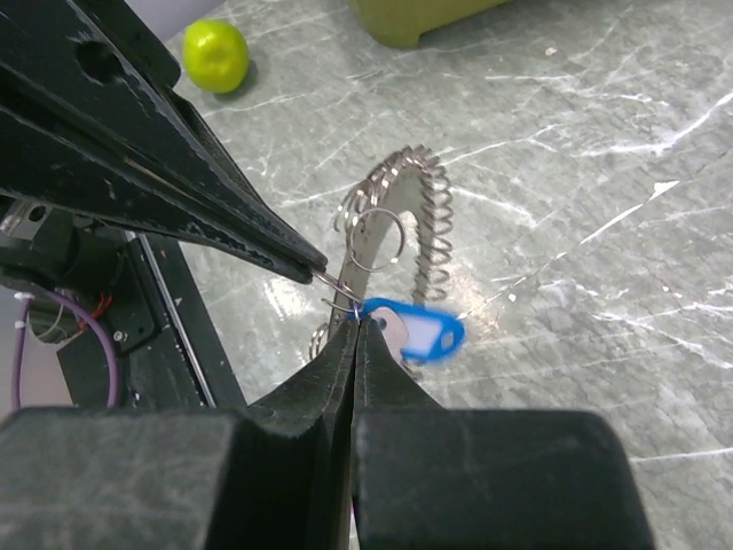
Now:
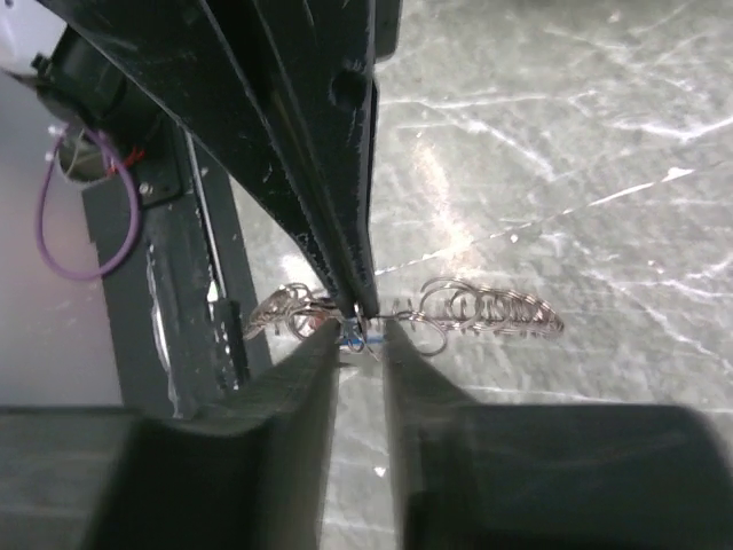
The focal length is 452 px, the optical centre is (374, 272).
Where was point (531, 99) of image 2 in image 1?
[491, 148]
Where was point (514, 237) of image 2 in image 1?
[512, 296]
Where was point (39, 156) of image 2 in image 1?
[10, 324]
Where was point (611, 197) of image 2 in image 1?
[602, 229]
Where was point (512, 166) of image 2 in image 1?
[490, 221]
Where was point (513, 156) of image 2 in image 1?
[488, 210]
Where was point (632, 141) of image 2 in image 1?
[607, 166]
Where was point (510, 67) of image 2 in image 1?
[461, 121]
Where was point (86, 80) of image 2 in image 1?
[32, 248]
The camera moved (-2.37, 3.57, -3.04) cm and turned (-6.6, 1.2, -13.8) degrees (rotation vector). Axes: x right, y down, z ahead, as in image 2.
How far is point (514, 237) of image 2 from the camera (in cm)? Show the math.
Same point in image 1: (512, 296)
Lens distortion: small
Corrected for the turn = (512, 296) rotated by (6.6, -1.2, 13.8) degrees = (498, 275)
Disparity in y = 275 − 237 = 38 px
Pixels from centre = 275 − 272 = 3 px
Depth = (focal length × move down − pixels from centre × move ahead) / disparity = (452 × 3.57 − 3 × (-3.04)) / 38 = (1613.64 − (-9.12)) / 38 = 1622.76 / 38 = 42.7 cm
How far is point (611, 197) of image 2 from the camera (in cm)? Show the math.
Same point in image 1: (602, 229)
Lens distortion: small
Corrected for the turn = (602, 229) rotated by (6.6, -1.2, 13.8) degrees = (603, 232)
Disparity in y = 232 − 197 = 35 px
Pixels from centre = 232 − 272 = -40 px
Depth = (focal length × move down − pixels from centre × move ahead) / disparity = (452 × 3.57 − (-40) × (-3.04)) / 35 = (1613.64 − 121.6) / 35 = 1492.04 / 35 = 42.6 cm
